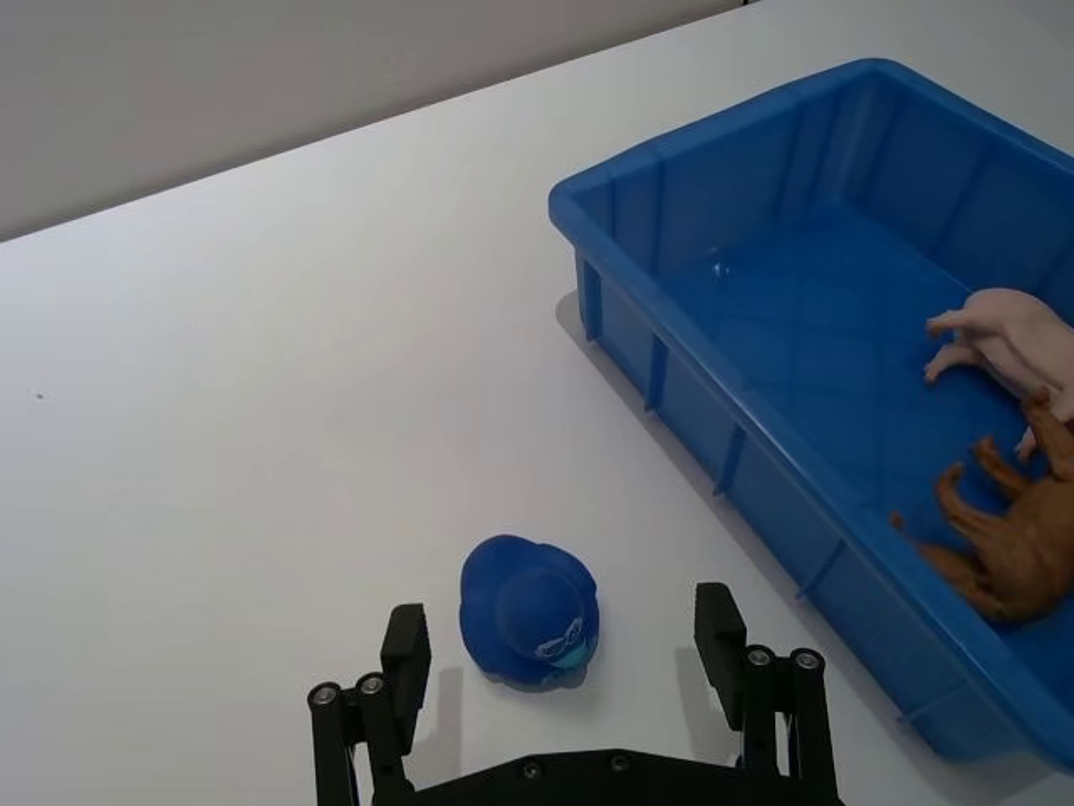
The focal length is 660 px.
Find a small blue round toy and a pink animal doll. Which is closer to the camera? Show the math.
Small blue round toy: pixel (529, 610), depth: about 18.8 cm
Pink animal doll: pixel (1007, 336), depth: about 25.2 cm
Depths: 18.8 < 25.2
Closer: small blue round toy
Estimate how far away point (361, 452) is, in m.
0.275
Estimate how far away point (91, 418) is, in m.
0.291
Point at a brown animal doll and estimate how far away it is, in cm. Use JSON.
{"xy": [1016, 544], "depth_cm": 20.1}
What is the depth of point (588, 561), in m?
0.241
